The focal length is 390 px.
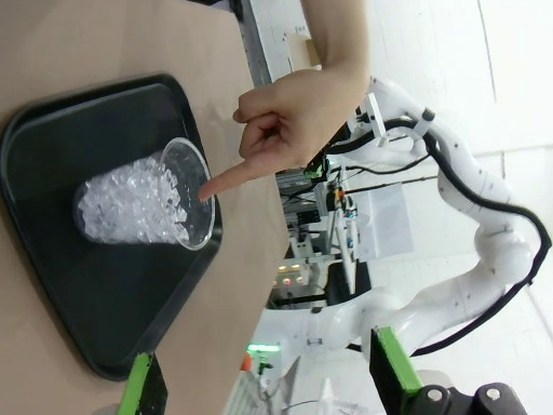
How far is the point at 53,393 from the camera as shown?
0.849 ft

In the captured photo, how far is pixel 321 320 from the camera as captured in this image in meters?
0.89

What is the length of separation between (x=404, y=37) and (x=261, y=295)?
3.79 m

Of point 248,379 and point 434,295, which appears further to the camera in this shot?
point 248,379

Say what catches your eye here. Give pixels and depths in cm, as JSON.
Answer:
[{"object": "iced cup", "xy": [139, 205], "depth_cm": 29.0}]

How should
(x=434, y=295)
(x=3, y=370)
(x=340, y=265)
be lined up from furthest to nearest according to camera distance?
(x=340, y=265)
(x=434, y=295)
(x=3, y=370)

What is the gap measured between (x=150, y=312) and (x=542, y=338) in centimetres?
379.8

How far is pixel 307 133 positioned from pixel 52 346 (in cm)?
27.7

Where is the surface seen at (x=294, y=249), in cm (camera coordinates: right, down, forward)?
(13.2, 30.3, 283.9)

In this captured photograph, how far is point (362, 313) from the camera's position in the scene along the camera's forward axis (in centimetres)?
88.2

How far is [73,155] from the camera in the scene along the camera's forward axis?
0.33 m

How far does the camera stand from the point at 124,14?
416 mm

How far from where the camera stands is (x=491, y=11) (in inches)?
128.83

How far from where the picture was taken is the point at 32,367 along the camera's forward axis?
24.6 centimetres

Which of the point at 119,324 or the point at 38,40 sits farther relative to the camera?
the point at 119,324

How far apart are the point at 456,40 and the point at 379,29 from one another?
82.2 cm

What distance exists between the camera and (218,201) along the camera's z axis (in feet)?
1.99

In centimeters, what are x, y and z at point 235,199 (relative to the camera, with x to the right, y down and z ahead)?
(-7.4, -1.5, 70.7)
